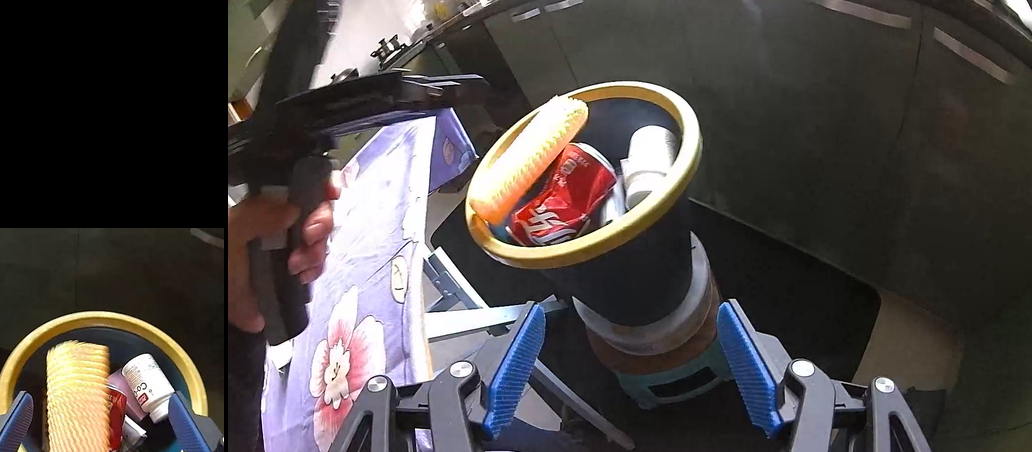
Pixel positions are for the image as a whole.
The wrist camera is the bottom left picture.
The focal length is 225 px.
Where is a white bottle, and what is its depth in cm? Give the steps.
Pixel: (147, 386)
Edge pixels: (136, 398), (166, 377)
Apparent size = √((166 - 136)² + (398 - 377)²) = 37 px
Real size ≈ 4.6 cm
Depth = focal length · real size / apparent size = 225 · 4.6 / 37 = 28.0 cm
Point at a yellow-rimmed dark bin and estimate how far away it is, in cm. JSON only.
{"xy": [189, 380], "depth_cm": 25.2}
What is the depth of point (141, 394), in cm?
26.3
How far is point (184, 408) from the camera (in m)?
0.098
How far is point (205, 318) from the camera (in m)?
0.603
